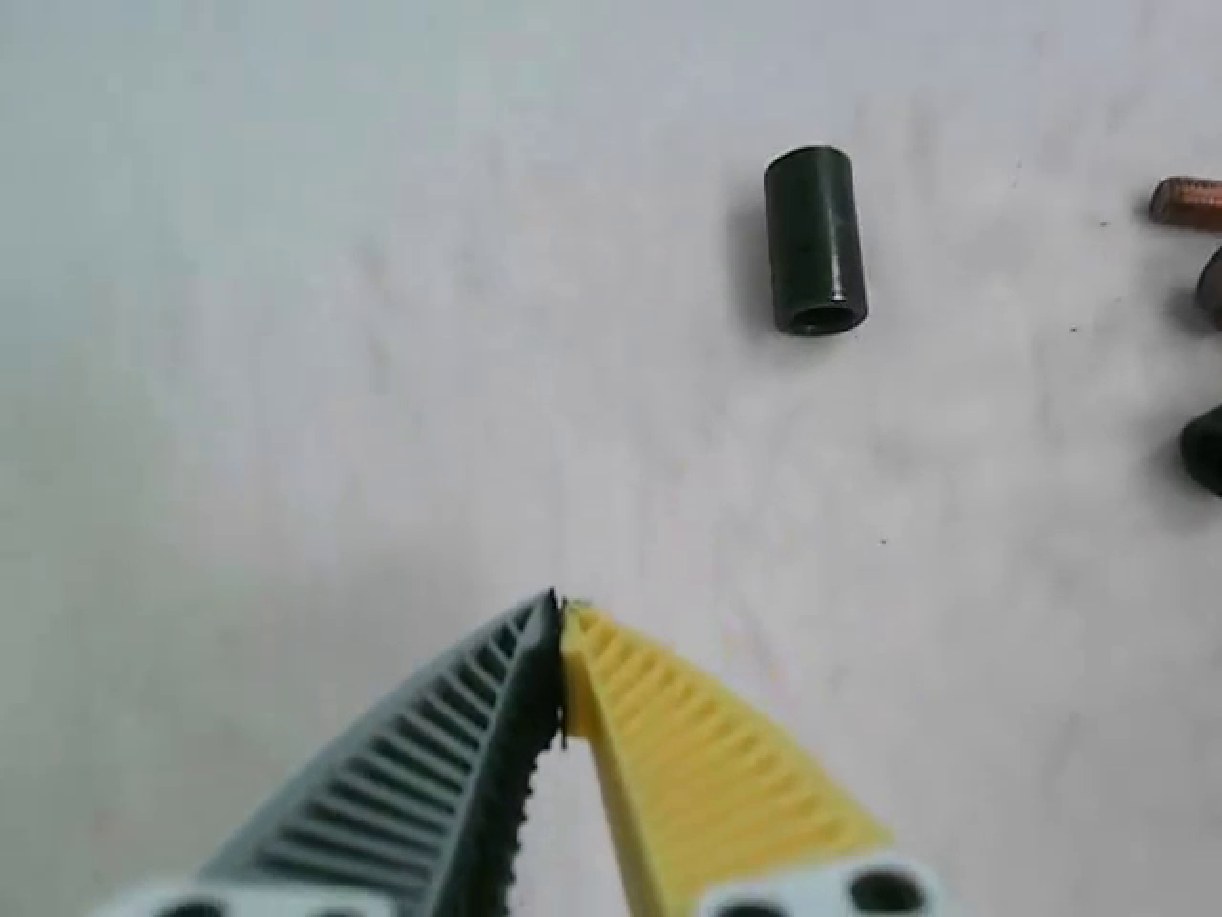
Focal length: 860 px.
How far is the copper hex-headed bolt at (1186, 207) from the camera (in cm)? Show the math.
Actual span ≈ 1.0 cm
Edge pixels: (1184, 227), (1190, 178)
Apparent span = √((1190 - 1184)² + (227 - 178)²) = 49 px
Distance = focal length · actual span / apparent span = 860 · 1.0 / 49 = 17.6 cm
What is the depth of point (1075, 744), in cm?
15.1
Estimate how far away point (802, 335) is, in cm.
17.3
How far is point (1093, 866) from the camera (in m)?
0.14
